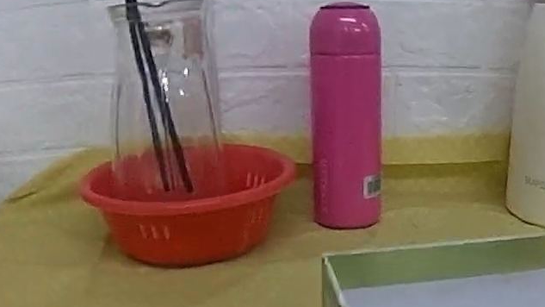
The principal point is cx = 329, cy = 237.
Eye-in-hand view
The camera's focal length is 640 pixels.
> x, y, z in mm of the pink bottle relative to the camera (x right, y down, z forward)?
(1, -164, 528)
